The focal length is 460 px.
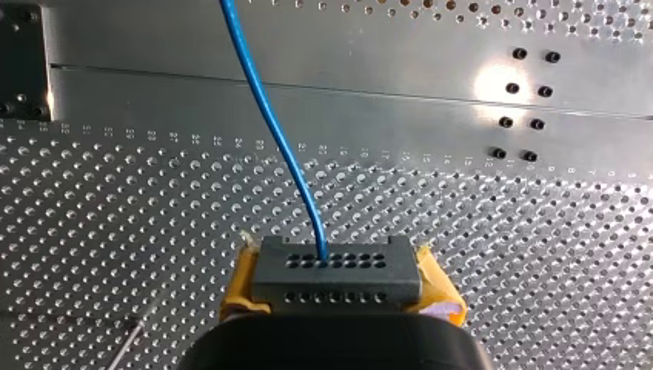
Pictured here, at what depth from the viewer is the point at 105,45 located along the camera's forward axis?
0.41 meters

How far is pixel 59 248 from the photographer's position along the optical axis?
46.7 cm

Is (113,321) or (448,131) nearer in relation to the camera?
(448,131)

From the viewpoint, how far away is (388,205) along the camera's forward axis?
45.7 cm

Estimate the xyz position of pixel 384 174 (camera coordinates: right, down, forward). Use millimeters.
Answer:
(54, -22, 447)

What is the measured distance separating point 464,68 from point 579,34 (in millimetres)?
103

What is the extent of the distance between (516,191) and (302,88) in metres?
0.23

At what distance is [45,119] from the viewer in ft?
1.39

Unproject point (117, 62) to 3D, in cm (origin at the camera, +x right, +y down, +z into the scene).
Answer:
(-18.7, -12.0, 41.3)

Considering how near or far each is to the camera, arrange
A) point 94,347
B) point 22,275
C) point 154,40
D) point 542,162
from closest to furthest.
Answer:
point 154,40
point 542,162
point 22,275
point 94,347

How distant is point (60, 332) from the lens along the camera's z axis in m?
0.50

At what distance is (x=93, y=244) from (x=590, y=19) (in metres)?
0.51

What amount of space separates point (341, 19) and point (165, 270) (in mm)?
299

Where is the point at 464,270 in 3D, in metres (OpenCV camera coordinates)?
(0.140, 0.075, 0.479)

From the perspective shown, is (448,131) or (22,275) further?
(22,275)

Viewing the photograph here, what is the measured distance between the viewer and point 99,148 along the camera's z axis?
436 mm

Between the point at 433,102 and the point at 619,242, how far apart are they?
0.24 metres

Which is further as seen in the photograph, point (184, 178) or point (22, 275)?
point (22, 275)

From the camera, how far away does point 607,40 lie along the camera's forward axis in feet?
1.35

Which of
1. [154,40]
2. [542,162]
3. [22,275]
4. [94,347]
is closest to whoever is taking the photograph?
[154,40]

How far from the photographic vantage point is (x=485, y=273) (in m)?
0.48

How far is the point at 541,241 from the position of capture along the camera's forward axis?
1.547 feet

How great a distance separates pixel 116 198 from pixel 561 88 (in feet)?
1.41
